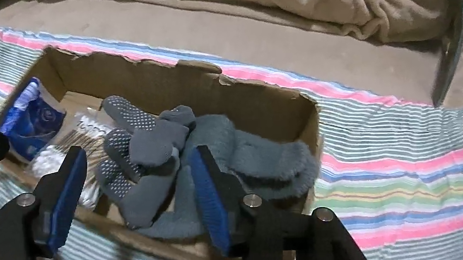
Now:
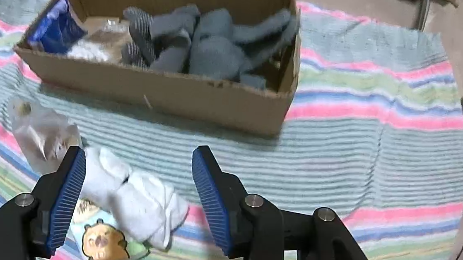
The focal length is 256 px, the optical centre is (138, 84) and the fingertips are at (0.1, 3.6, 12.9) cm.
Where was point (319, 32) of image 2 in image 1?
[337, 125]
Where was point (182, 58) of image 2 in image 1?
[166, 188]
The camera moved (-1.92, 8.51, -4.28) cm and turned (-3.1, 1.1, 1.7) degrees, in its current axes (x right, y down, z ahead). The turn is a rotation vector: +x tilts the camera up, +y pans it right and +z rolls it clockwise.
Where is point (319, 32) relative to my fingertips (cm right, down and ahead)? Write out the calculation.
Same point in image 1: (337, 125)
Lens distortion: too large to triangulate
Depth ≈ 24.2 cm
Right of the camera ≈ 21.3 cm
Down from the camera ≈ -6.3 cm
From the fingertips = (right, down, depth) - fingertips = (21.3, -6.3, 24.2) - (0.1, 3.6, 12.9) = (21.2, -9.9, 11.3) cm
If I closed now, would that point be between the fingertips? no
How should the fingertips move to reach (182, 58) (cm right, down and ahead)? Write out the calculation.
Same point in image 1: (166, 188)
Lens distortion: small
Without the rotation = (166, 188) rotated by (3.1, -1.1, -1.7) degrees = (163, 171)
Disparity in y = 171 - 58 = 113 px
Pixels from centre = 171 - 84 = 87 px
Depth = (focal length × move down - pixels from centre × move ahead) / disparity = (256 × 8.51 - 87 × (-4.28)) / 113 = (2178.56 - (-372.36)) / 113 = 2550.92 / 113 = 22.6 cm
Right of the camera ≈ 4.0 cm
Down from the camera ≈ -2.4 cm
From the fingertips = (right, down, depth) - fingertips = (4.0, -2.4, 22.6) - (0.1, 3.6, 12.9) = (3.9, -6.0, 9.7) cm
If I closed now, would that point be between the fingertips? no
